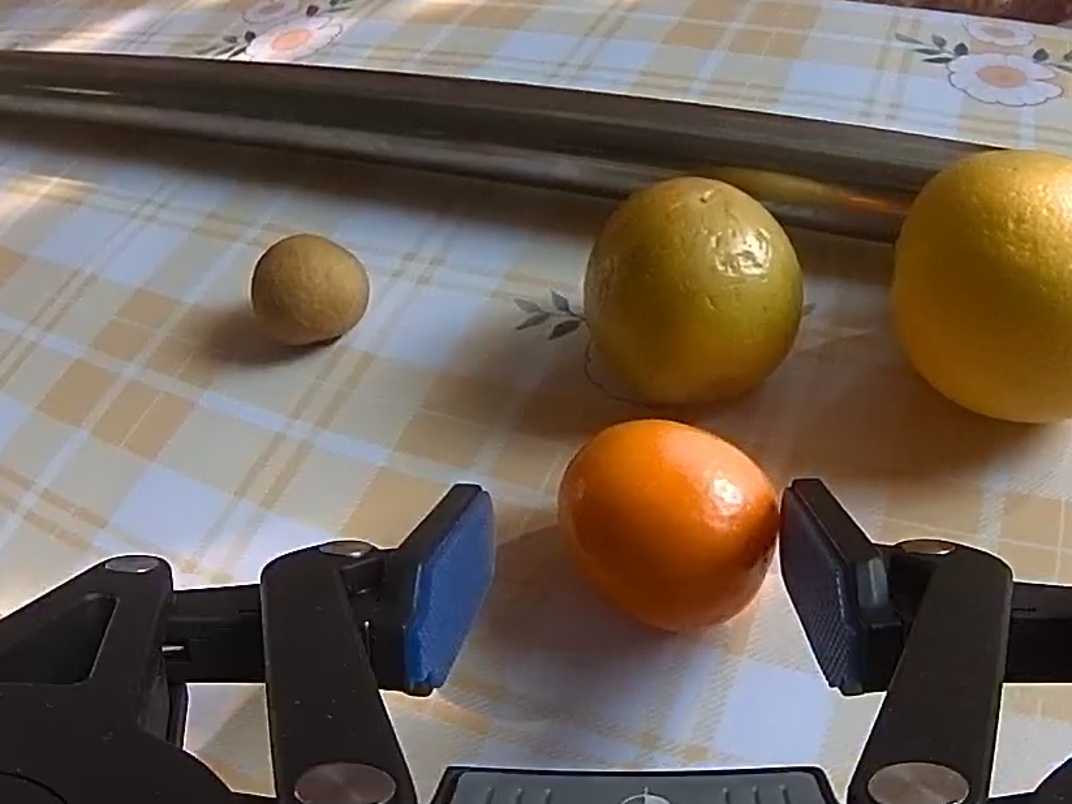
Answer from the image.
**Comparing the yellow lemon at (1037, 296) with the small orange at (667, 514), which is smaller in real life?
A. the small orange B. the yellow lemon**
A. the small orange

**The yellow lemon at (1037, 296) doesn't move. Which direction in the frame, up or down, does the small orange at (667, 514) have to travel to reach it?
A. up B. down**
A. up

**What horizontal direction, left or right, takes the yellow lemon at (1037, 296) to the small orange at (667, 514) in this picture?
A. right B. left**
B. left

